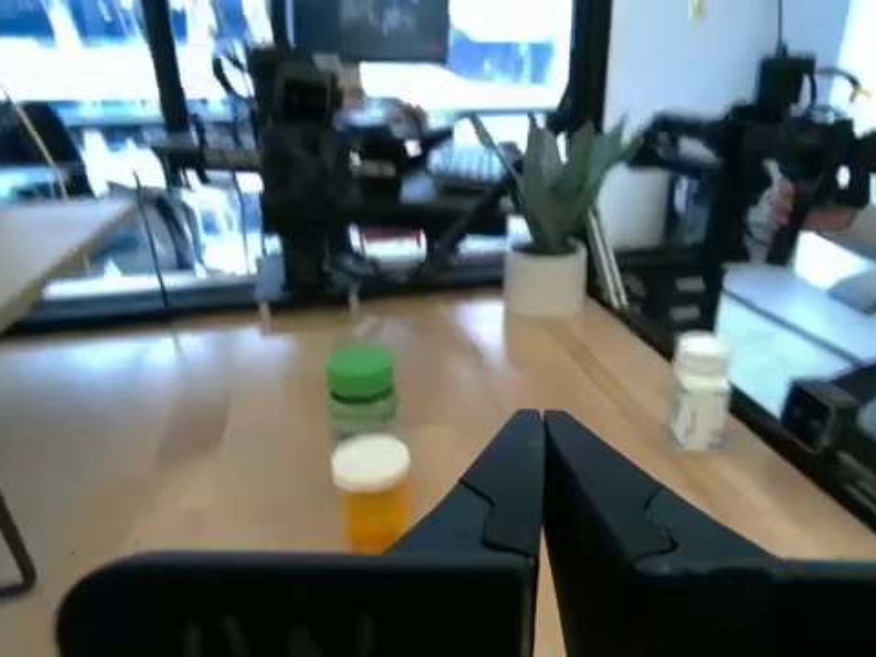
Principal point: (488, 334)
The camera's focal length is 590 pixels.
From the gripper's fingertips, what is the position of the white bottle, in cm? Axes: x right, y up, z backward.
14.8, -0.4, -33.2
